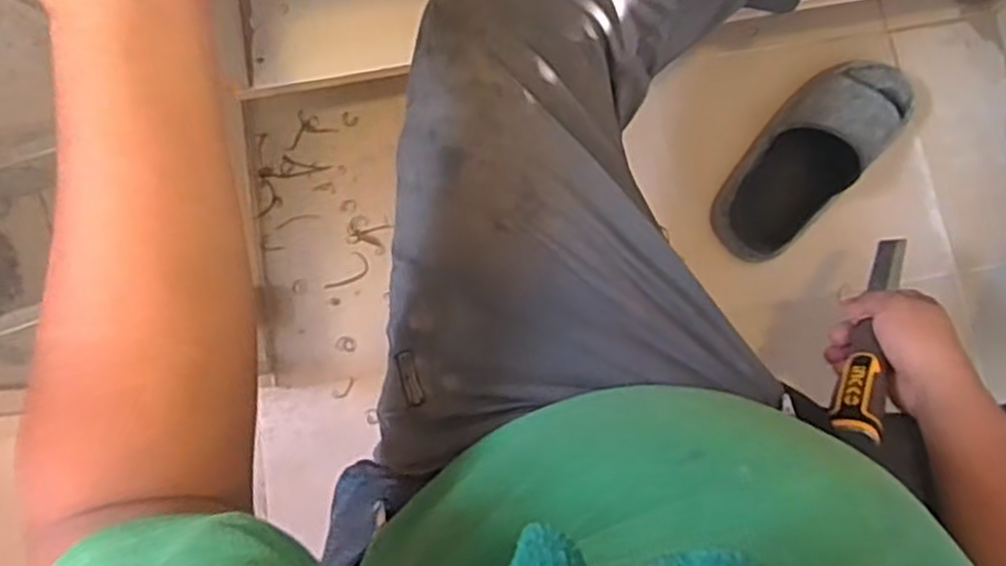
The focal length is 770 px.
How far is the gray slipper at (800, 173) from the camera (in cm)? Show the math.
Edge pixels: (892, 66), (724, 247)
True size across the view ≈ 27.6 cm
Size in pixels = √((892 − 724)² + (247 − 66)²) = 247 px
Distance = focal length × true size ÷ size in pixels = 770 × 27.6 ÷ 247 = 86.0 cm
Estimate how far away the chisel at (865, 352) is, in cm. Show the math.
Edge pixels: (883, 239), (859, 434)
True size across the view ≈ 16.2 cm
Size in pixels = √((883 − 859)² + (434 − 239)²) = 196 px
Distance = focal length × true size ÷ size in pixels = 770 × 16.2 ÷ 196 = 63.6 cm
